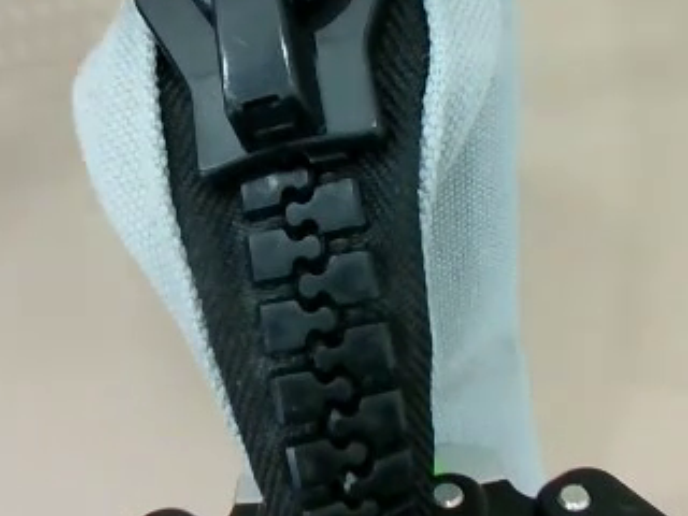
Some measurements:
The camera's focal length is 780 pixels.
the spot at (426, 443) z-depth ... 91 mm
the spot at (177, 78) depth value ... 90 mm
farther from viewpoint the spot at (368, 173) vs the spot at (572, 46) ... the spot at (572, 46)
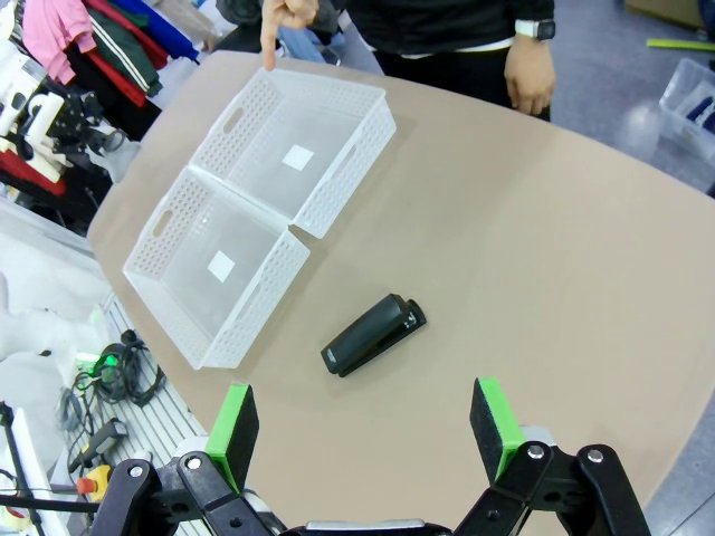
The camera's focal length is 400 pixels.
the spot at (387, 149) z-depth ... 546 mm
the spot at (634, 185) depth value ... 381 mm
farther from viewpoint the spot at (323, 195) vs the spot at (678, 363) ... the spot at (323, 195)
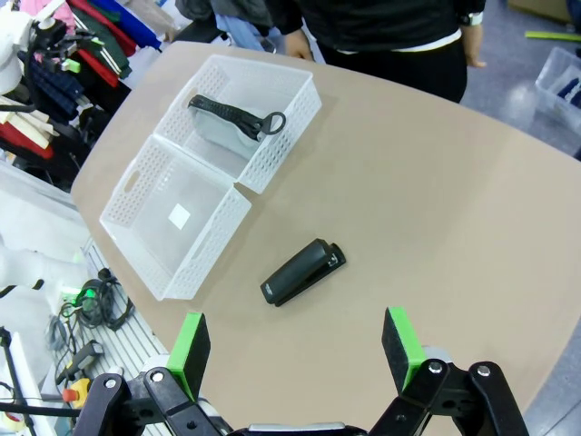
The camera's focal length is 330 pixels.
the spot at (275, 162) z-depth ... 526 mm
the spot at (64, 205) depth value ... 1907 mm
farther from viewpoint the spot at (296, 65) vs the spot at (419, 103) ... the spot at (296, 65)
